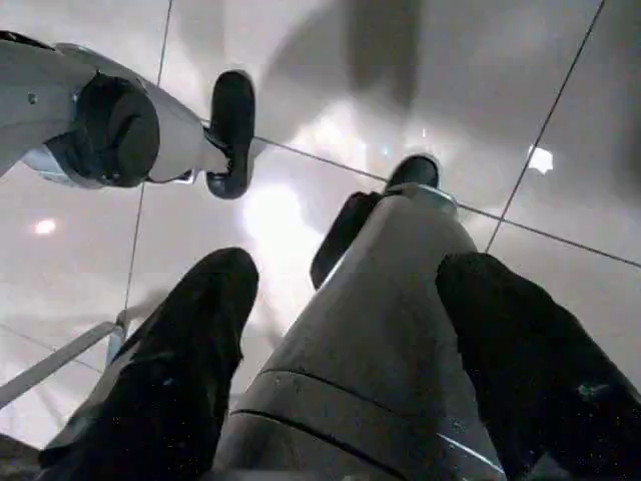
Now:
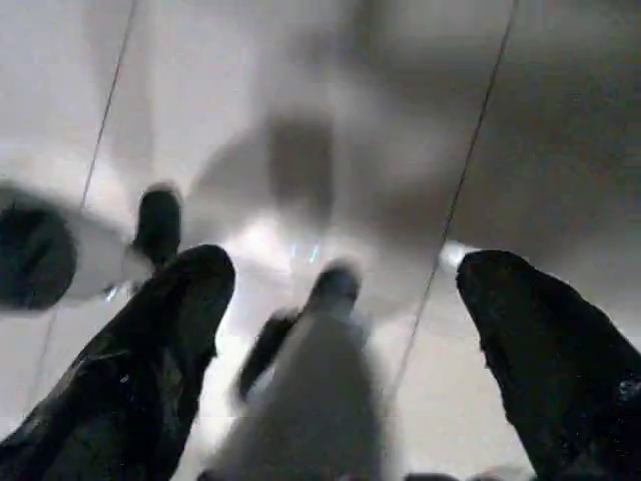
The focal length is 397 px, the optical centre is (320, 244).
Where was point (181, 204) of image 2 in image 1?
[253, 93]
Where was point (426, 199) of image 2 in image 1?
[524, 92]
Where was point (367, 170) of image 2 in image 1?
[457, 55]
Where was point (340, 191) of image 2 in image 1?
[423, 80]
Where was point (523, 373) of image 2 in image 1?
on the gripper
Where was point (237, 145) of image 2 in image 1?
[313, 25]
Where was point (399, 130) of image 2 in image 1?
[503, 4]
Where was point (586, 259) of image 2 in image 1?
out of view
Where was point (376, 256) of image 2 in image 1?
[457, 155]
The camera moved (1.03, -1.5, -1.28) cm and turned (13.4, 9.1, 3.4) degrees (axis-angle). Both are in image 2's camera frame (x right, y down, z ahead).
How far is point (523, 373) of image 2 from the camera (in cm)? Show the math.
Same point in image 1: it moves with the camera, so can't triangulate
Depth by eye ≈ 7.6 cm
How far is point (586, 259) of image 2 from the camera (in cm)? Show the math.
Same point in image 1: out of view, so can't triangulate
Depth by eye ≈ 51.3 cm
